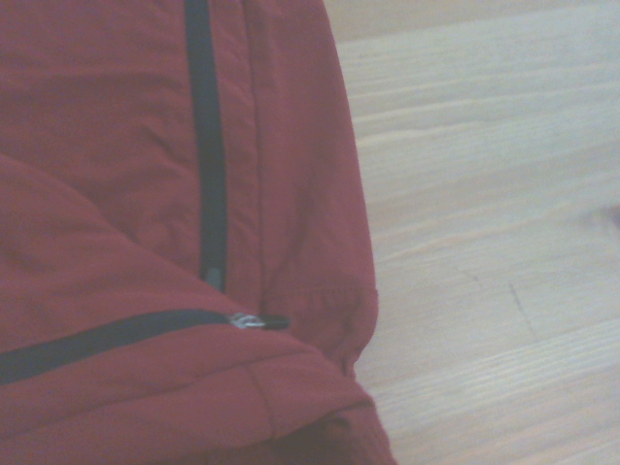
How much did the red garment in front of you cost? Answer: I can't tell its price from the photo.
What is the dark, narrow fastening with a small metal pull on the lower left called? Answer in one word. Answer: Zipper
Is pixel (55, 277) or is pixel (419, 195) the farther one from the camera? Answer: It would be pixel (419, 195).
The spot seen at (125, 175) closer than 5 inches to the lens? Answer: no
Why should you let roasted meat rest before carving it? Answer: Resting helps the meat keep more of its juices when it is cut.
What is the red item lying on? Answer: A pale wooden surface
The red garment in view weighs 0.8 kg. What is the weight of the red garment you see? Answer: 0.8 kg
